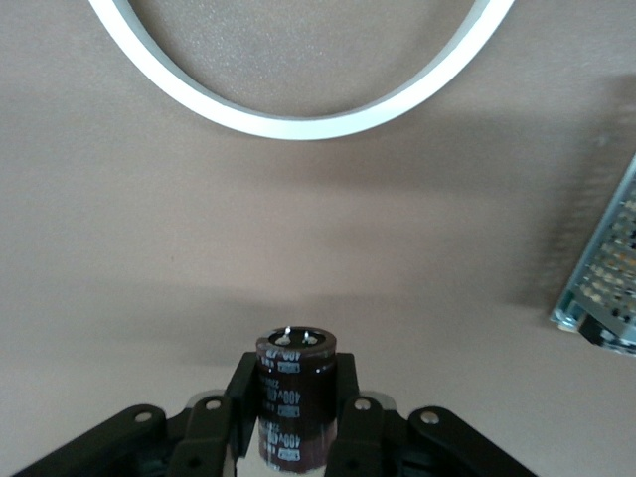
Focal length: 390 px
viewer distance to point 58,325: 0.206 m
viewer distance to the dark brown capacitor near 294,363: 0.131 m
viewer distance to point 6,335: 0.208 m
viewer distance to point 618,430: 0.226 m
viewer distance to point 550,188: 0.175 m
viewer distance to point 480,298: 0.196 m
